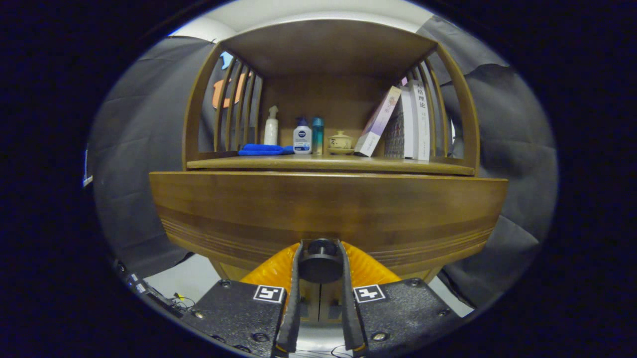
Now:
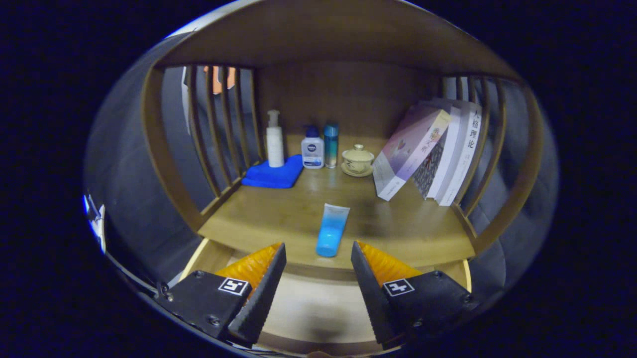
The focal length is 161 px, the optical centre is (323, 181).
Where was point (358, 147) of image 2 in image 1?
[340, 132]
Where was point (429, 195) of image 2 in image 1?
[406, 154]
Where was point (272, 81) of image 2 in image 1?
[276, 89]
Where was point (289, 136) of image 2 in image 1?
[283, 130]
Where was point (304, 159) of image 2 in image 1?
[295, 144]
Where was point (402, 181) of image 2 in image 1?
[376, 136]
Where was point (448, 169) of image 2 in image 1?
[414, 128]
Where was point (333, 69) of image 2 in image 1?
[320, 81]
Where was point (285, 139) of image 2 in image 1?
[280, 132]
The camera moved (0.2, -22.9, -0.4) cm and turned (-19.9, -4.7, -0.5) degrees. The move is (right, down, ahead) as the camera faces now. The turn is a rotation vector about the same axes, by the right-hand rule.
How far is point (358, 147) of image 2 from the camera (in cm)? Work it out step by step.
Match in image 1: (340, 132)
Lens distortion: too large to triangulate
Estimated depth ≈ 38.8 cm
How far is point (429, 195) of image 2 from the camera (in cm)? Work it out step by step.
Match in image 1: (406, 154)
Lens distortion: too large to triangulate
Estimated depth ≈ 30.2 cm
